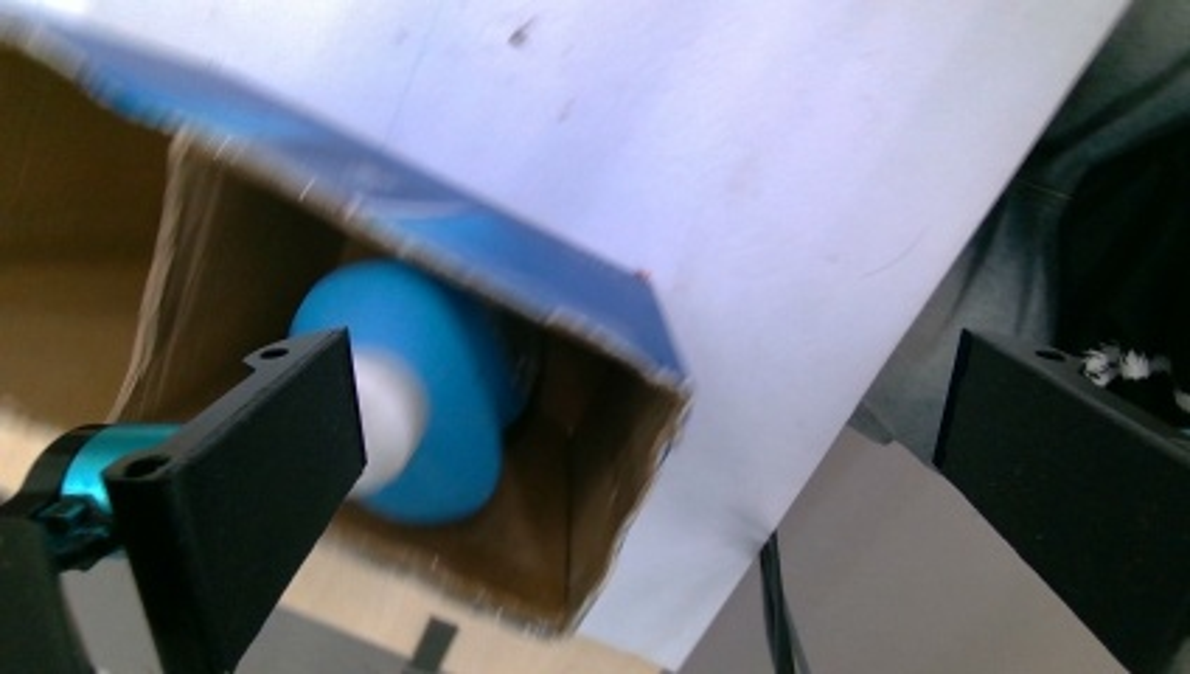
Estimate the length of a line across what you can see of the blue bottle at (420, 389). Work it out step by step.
True size ~ 7.9 cm
Edge pixels: (373, 263), (467, 512)
Apparent size = sqrt((467 - 373)**2 + (512 - 263)**2) = 266 px
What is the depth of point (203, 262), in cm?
17.8
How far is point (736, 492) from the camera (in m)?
0.366
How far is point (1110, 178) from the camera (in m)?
0.411
